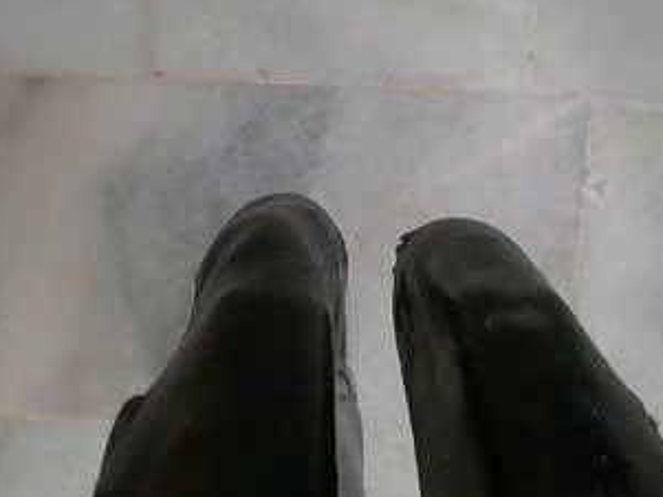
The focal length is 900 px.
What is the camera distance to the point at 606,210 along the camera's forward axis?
0.639 meters

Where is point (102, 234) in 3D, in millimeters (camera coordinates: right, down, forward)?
(-168, -11, 643)

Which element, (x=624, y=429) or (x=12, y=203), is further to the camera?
(x=12, y=203)

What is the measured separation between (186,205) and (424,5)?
0.224 metres

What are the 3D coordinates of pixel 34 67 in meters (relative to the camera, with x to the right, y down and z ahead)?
(-0.218, -0.133, 0.634)

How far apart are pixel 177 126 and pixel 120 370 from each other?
0.603ft

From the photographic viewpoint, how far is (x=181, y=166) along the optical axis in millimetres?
638

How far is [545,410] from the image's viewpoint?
0.063 metres

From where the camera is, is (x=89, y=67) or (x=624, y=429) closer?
(x=624, y=429)

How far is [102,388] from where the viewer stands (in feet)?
2.138

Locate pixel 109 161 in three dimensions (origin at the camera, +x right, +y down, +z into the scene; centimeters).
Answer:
(-16.3, -6.4, 63.9)

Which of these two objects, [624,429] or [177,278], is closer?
[624,429]

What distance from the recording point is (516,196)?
0.637m

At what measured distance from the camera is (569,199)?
638 millimetres

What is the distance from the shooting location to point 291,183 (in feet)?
2.092

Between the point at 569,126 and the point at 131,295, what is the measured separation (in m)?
0.339

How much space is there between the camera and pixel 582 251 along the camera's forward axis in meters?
0.641

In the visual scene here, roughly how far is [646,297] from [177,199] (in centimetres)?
34.6

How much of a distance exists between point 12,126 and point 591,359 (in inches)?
24.82

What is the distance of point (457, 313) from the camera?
7.6 centimetres

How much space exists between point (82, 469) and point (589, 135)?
0.442m
